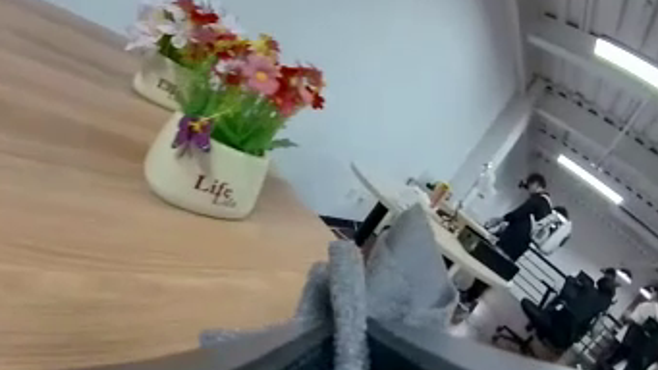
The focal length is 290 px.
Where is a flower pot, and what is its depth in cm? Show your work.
Position in the image: (219, 180)
Opposite edges: (150, 146), (256, 199)
Apparent size = √((256 - 150)² + (199 - 146)²) = 119 px
Actual size ≈ 12.1 cm
Depth = focal length · actual size / apparent size = 290 · 12.1 / 119 = 29.5 cm
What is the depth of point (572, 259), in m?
4.18
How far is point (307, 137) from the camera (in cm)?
184.8
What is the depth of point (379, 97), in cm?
203.2
